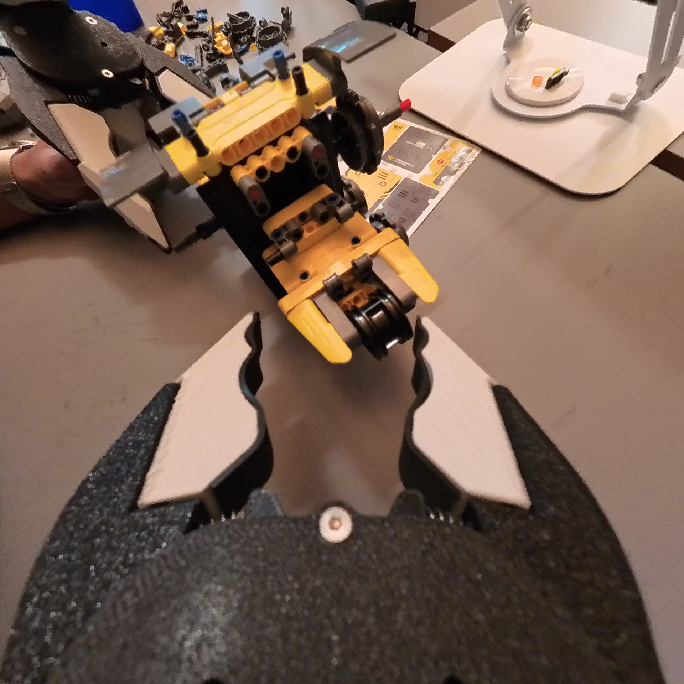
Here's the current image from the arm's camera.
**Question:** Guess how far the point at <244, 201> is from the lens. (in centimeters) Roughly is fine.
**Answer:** Roughly 13 cm

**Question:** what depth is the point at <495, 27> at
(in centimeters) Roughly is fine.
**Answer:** Roughly 31 cm

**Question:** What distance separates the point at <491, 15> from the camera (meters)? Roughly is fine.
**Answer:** Roughly 0.32 m

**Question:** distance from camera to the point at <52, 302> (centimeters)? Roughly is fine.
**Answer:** Roughly 26 cm

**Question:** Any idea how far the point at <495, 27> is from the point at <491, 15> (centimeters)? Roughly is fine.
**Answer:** Roughly 3 cm

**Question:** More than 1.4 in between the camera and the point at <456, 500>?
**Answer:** Yes

